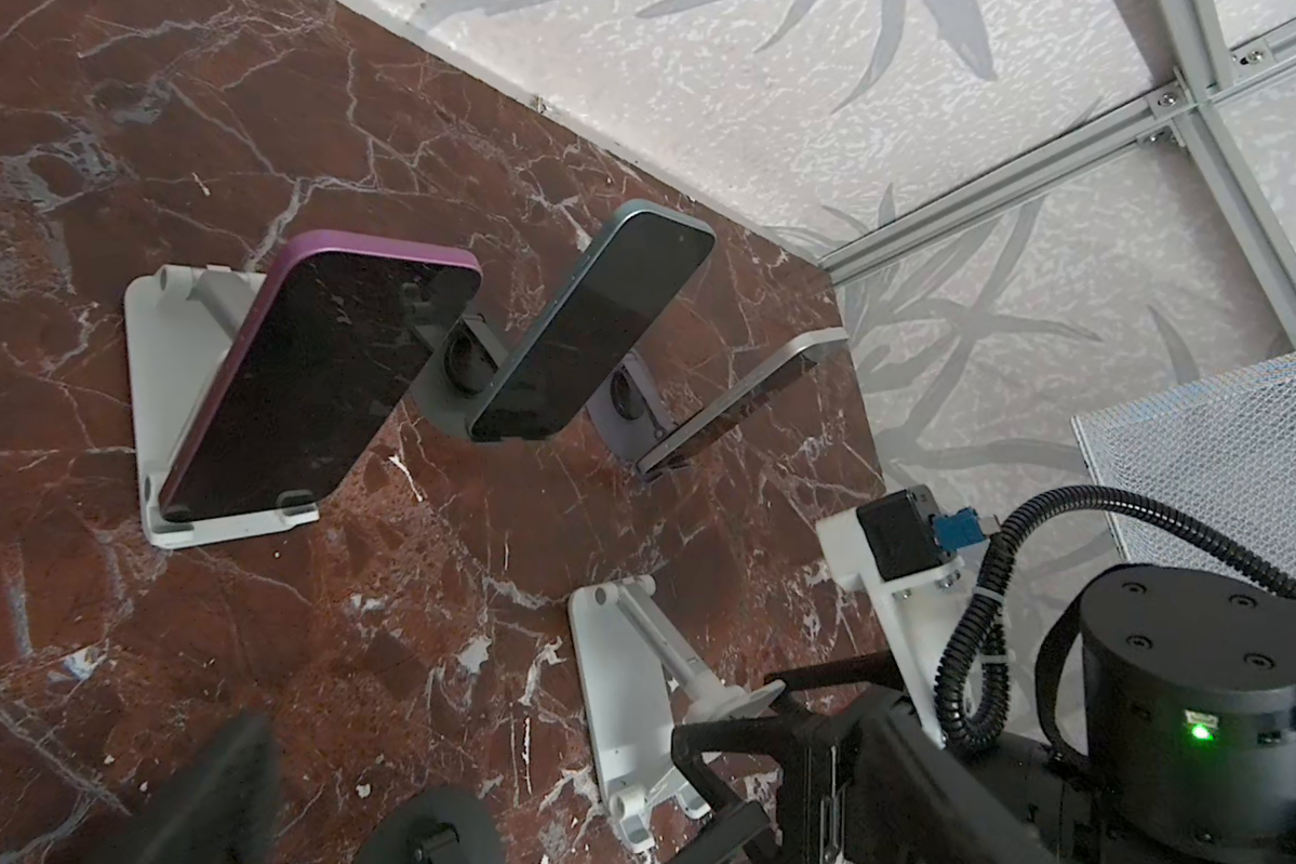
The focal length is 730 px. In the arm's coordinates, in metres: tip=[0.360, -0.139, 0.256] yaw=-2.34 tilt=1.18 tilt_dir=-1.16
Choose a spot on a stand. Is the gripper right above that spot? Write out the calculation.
Stand: pixel (631, 695)
Spot straight below the gripper: (73, 806)
Error right in the picture ≈ 0.270 m
Error up in the picture ≈ 0.054 m
Picture right, in the arm's axes = (cos(yaw), sin(yaw)) = (cos(-2.34), sin(-2.34)) = (-0.696, -0.718)
Picture up, in the arm's axes = (-sin(yaw), cos(yaw)) = (0.718, -0.696)
Move = error right × picture right + error up × picture up = 0.270 × (-0.696, -0.718) + 0.054 × (0.718, -0.696) = (-0.149, -0.231) m
Target = tip + move = (0.360, -0.139) + (-0.149, -0.231) = (0.211, -0.370) m
Length of the move = √((-0.149)² + (-0.231)²) = 0.275 m
Lined up (within 0.02 m)? 0.275 ≥ 0.02, so no
